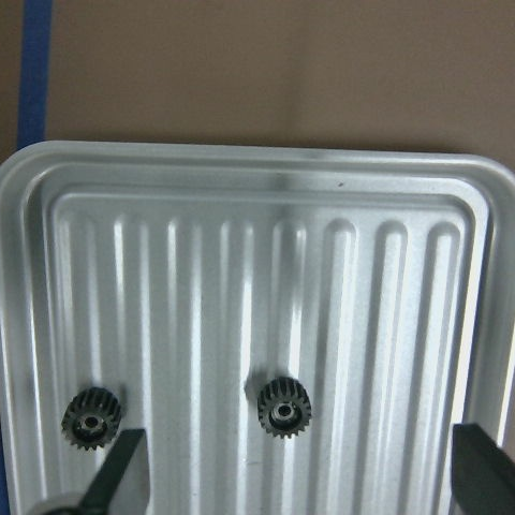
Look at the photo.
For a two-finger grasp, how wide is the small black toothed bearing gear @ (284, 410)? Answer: 2.1 centimeters
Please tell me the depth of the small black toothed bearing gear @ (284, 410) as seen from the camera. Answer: 19.9 centimeters
